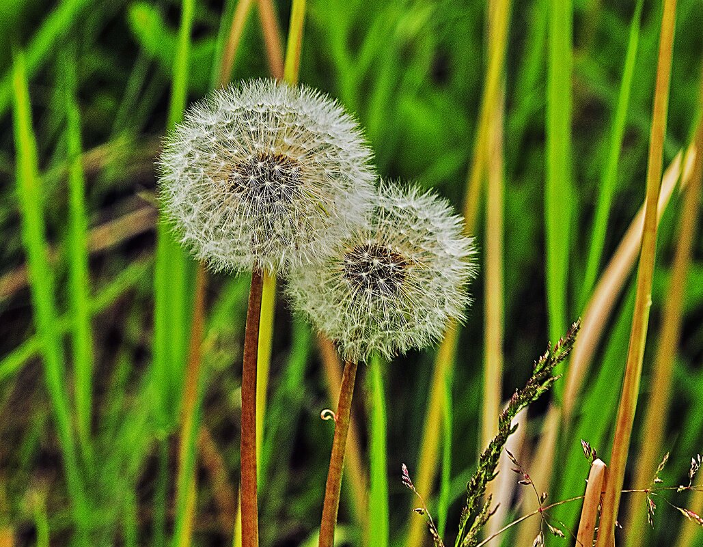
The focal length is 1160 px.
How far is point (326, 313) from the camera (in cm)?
22.6
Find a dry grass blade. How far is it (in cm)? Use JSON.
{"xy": [615, 284], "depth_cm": 30.5}
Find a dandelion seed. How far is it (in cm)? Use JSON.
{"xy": [266, 177], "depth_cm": 22.1}
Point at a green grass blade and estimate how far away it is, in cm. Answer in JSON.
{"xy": [44, 285], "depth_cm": 31.2}
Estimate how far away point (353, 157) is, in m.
0.224
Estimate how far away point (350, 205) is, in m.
0.217
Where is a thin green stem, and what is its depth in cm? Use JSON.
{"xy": [77, 259], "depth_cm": 31.2}
